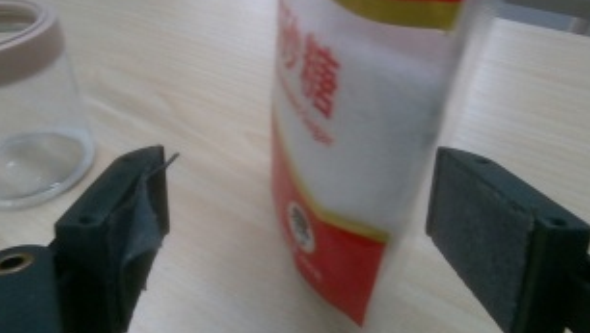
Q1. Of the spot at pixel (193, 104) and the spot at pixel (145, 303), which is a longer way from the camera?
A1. That would be the spot at pixel (193, 104).

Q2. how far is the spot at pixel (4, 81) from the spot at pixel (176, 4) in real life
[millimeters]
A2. My estimate is 317 mm.

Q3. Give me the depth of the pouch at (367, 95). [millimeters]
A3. The depth is 118 mm.

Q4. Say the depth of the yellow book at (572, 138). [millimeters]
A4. This photo doesn't show any yellow book.

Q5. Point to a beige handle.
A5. I don't see a beige handle.

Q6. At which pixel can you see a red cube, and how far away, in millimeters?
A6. There isn't a red cube in this view.

